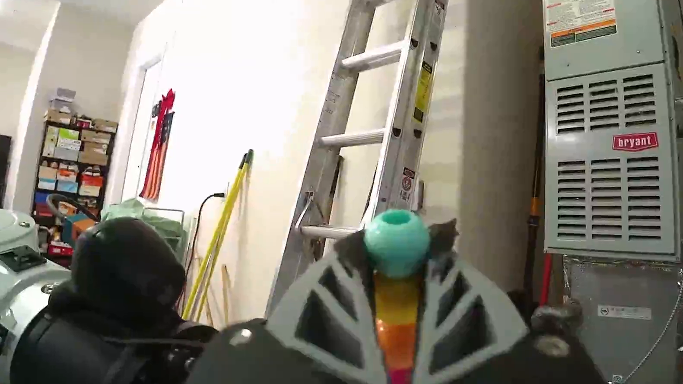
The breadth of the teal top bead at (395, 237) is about 15 mm.
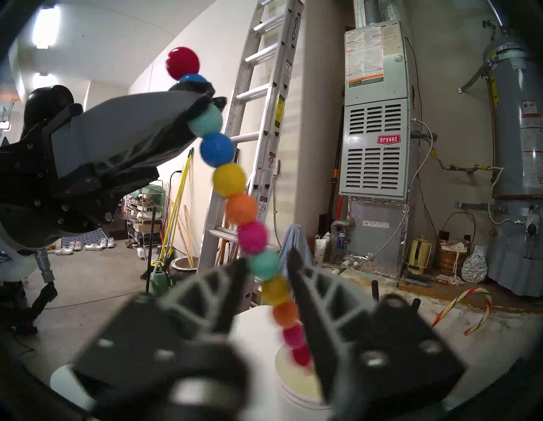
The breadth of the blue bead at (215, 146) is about 16 mm.
